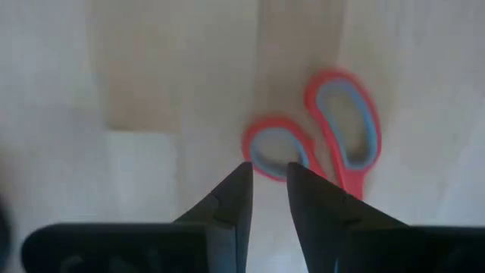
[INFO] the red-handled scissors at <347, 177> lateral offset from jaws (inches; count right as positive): 2.3
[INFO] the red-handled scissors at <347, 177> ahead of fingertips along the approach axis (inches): 1.7
